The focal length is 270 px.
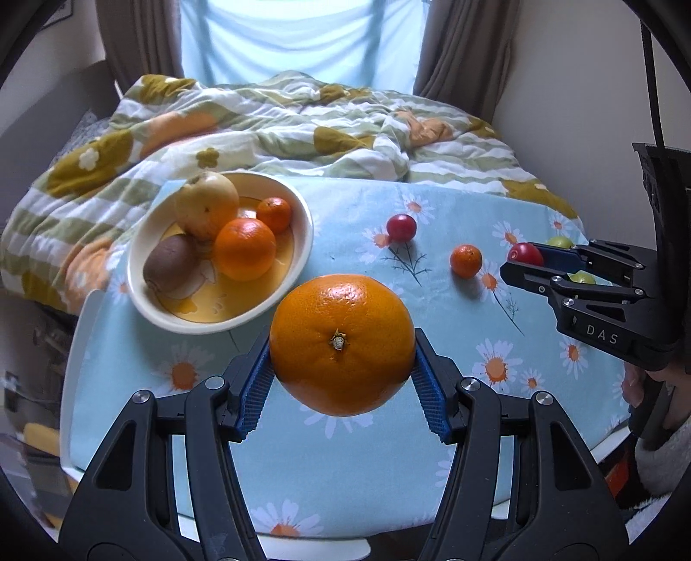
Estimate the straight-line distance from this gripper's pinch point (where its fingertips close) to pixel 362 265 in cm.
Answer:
14.5

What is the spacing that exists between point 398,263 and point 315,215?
109 mm

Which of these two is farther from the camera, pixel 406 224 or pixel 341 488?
pixel 406 224

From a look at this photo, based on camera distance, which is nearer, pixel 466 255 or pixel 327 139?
pixel 466 255

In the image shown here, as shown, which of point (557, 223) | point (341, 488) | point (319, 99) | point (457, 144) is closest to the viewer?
point (341, 488)

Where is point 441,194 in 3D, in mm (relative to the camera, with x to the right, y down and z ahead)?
(138, -99, 352)

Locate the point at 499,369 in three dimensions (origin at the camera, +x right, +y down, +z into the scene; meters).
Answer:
(0.151, 0.103, 0.213)

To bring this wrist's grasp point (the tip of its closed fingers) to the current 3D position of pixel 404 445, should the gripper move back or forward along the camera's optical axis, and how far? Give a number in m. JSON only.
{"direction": "forward", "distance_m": 0.041}

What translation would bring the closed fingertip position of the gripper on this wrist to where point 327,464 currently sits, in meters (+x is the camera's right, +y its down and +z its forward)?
(-0.012, 0.117, 0.030)

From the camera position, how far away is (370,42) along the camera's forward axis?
40.95 inches

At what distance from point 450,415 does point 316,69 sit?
1556 millimetres

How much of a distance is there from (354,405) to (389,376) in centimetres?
1.6

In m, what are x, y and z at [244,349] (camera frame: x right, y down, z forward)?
(-0.085, 0.073, 0.208)

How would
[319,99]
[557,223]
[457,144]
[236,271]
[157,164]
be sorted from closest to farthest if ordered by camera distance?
[236,271] < [557,223] < [157,164] < [457,144] < [319,99]

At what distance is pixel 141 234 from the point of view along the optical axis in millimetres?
229

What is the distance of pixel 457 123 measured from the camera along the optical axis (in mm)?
883

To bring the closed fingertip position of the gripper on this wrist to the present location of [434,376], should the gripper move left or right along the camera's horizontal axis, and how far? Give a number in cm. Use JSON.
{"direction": "right", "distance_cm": 3.1}

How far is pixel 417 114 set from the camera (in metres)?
0.937

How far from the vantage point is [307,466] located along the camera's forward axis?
0.516 ft

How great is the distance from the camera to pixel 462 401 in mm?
69

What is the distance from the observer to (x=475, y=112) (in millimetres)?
1181

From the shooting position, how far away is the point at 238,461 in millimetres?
152

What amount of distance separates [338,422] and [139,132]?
35.06 inches

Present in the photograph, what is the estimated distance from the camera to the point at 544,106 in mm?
724

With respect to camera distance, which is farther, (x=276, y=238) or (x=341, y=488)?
(x=276, y=238)

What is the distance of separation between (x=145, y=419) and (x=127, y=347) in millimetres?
208

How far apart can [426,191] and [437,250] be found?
107 mm
